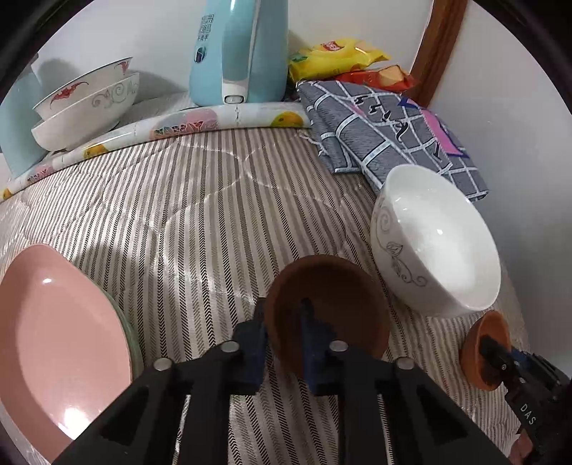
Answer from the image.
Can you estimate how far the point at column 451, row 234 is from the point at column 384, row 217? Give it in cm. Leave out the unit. 10.0
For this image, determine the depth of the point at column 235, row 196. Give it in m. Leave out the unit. 0.178
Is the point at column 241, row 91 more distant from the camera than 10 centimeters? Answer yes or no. yes
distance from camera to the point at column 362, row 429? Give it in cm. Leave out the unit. 4.0
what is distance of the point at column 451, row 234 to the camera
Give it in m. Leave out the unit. 0.155
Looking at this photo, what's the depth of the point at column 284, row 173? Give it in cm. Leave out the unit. 20.1
